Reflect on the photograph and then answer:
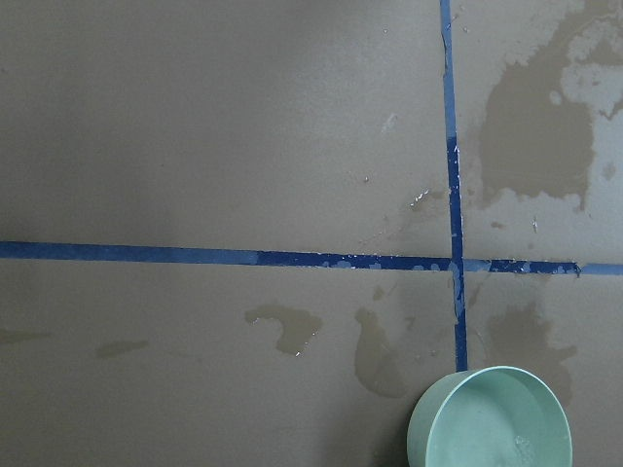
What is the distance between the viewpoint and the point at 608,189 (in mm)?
421

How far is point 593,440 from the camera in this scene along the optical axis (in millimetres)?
380

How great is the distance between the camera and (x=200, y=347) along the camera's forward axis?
28.8 centimetres

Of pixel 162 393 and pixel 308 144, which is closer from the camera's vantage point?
pixel 162 393

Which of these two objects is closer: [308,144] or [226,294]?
[226,294]

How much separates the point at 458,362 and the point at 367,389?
0.258 ft

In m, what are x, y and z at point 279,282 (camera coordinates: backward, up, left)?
(-0.309, -0.032, 0.022)

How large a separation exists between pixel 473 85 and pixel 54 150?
1.053ft

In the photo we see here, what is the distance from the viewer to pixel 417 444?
0.299m

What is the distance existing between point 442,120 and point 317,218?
13.8 centimetres

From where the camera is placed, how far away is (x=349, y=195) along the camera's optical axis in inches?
13.15

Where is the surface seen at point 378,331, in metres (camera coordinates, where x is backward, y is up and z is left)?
(-0.329, -0.069, -0.048)

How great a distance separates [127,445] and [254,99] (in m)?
0.236

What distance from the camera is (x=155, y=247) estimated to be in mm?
286

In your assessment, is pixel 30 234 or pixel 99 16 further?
pixel 99 16

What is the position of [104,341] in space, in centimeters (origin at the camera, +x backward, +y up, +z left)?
(-27.1, -6.3, 12.4)

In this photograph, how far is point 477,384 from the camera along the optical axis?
1.085ft

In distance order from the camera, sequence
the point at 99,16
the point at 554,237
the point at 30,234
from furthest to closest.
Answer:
the point at 554,237 → the point at 99,16 → the point at 30,234

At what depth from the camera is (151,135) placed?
0.293m

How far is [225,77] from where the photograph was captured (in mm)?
314

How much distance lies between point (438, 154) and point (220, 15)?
194 millimetres

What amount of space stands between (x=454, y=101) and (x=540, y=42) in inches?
4.76

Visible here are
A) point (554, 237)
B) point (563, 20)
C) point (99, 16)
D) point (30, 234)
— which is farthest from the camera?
point (563, 20)
